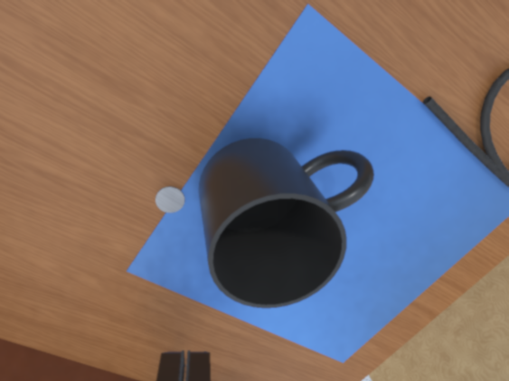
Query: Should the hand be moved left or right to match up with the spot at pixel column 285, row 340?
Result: Right
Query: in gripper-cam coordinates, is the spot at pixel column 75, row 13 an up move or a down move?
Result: Up
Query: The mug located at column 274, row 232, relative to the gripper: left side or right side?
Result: Right
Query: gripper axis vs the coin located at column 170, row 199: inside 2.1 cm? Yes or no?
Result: No
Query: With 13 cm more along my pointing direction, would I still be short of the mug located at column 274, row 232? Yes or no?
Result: Yes
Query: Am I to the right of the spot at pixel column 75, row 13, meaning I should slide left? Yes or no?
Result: Yes
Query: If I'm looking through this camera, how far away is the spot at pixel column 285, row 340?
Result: 40.9 cm
